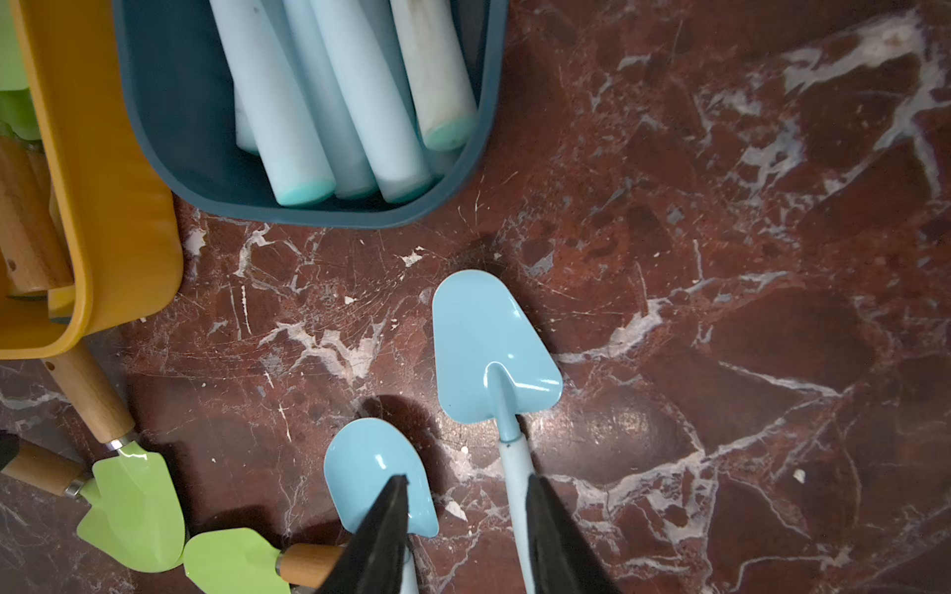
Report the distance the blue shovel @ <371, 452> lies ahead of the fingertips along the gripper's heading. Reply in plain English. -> Close to 9.3 cm.
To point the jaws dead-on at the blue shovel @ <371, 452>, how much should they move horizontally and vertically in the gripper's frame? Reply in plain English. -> Move 6.4 cm to the left and 9.7 cm down.
